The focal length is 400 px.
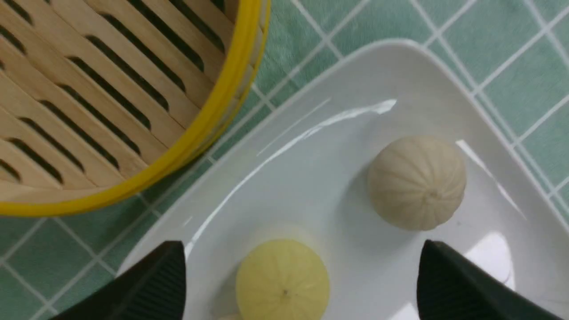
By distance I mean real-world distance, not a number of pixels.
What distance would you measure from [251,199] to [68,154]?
104 mm

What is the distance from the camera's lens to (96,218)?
25.5 centimetres

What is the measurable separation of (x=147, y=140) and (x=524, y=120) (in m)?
0.219

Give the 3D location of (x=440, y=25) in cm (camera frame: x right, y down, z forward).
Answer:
(8.7, -7.9, 22.9)

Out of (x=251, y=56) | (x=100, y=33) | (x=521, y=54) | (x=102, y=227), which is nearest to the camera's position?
(x=251, y=56)

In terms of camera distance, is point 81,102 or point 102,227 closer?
point 81,102

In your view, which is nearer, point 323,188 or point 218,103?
point 218,103

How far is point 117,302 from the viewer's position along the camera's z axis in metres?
0.080

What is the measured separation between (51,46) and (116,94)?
0.126 feet

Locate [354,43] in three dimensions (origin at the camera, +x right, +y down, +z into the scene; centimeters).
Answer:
(3.9, -7.0, 23.1)

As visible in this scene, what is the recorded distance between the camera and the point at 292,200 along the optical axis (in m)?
0.247

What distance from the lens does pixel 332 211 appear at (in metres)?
0.250

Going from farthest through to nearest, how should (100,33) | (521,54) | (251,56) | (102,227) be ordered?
(102,227) > (521,54) > (100,33) > (251,56)

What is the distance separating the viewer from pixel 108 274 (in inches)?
10.37

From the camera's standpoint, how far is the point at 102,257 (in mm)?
261

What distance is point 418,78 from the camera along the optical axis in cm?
22.5

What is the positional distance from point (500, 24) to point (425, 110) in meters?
0.063

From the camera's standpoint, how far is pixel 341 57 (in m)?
0.233

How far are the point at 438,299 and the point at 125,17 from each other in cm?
18.9

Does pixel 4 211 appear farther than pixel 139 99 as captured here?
No

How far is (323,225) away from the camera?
0.826 feet

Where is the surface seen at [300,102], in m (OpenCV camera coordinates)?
(0.007, -0.034, 0.220)

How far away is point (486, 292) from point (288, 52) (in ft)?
0.582
